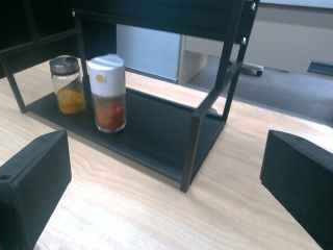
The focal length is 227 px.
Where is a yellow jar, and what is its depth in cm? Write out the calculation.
Location: (67, 86)
Endpoints: (63, 55), (72, 114)
Span in the image = sqrt((72 - 63)**2 + (114 - 55)**2) = 60 px
Actual span ~ 11.5 cm
Depth = focal length * actual span / span in the image = 227 * 11.5 / 60 = 43.5 cm
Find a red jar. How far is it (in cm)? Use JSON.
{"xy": [108, 93], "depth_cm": 36.0}
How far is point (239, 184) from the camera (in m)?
0.34
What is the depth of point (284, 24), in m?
1.20
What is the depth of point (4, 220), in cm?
6.2
